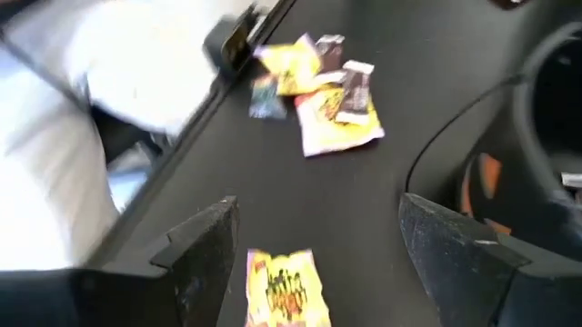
quick one: does the yellow candy move right or left to get to the black bowl near 546,136?

right

In the image, does the black bowl near 546,136 appear up or down from the yellow candy?

up

If we drive the gripper forward 270 millimeters, do the fingertips go past the point where they'd be even with the black bowl near 546,136? (Y/N)

Y

Does a 39 millimeters forward stroke of the gripper leave the fingertips short of the yellow candy? (Y/N)

Y

